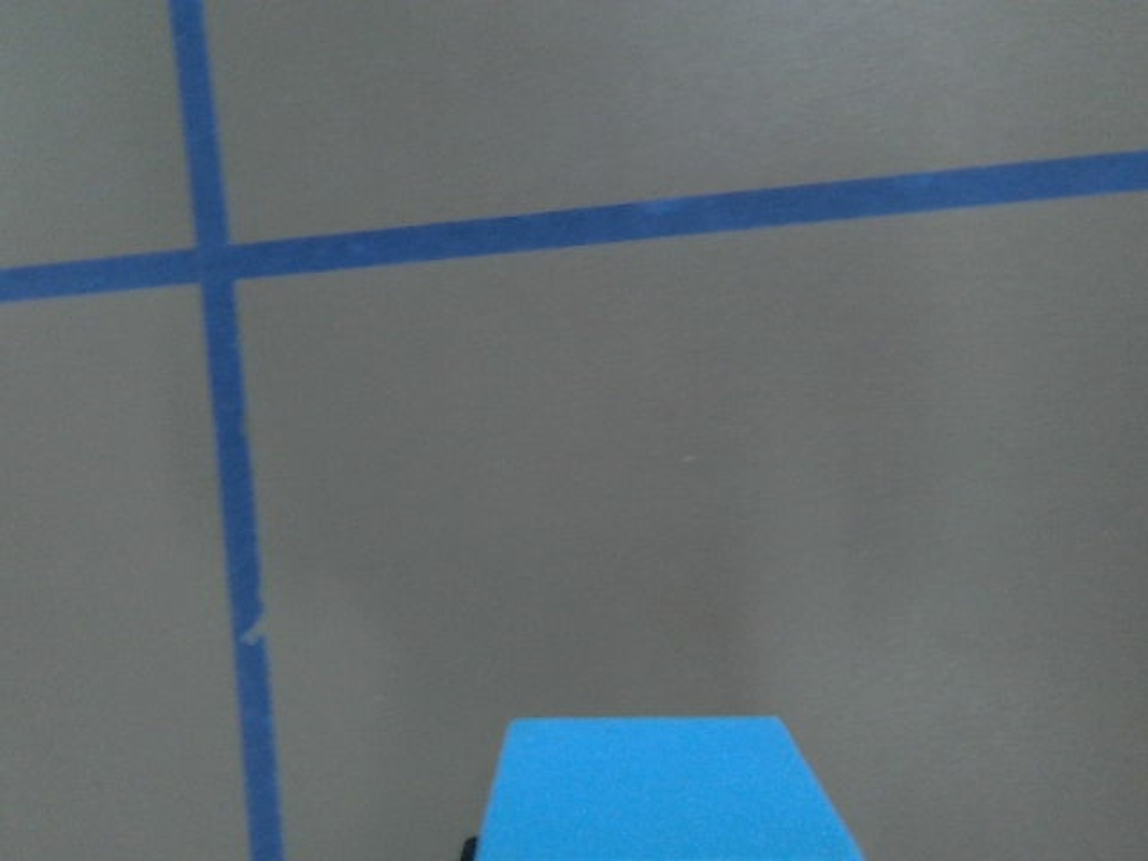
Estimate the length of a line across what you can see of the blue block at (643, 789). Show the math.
Actual size ≈ 4.8 cm
Opposite edges: (492, 789), (820, 789)
Size in the image = 820 − 492 = 328 px
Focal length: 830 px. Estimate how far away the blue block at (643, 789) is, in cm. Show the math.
Distance from the camera = focal length × actual size ÷ size in the image = 830 × 4.8 ÷ 328 = 12.1 cm
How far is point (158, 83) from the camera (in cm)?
23.5
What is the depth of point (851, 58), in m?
0.214
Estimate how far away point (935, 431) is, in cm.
21.2
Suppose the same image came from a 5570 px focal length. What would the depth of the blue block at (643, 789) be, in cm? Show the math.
Distance from the camera = focal length × actual size ÷ size in the image = 5570 × 4.8 ÷ 328 = 81.5 cm
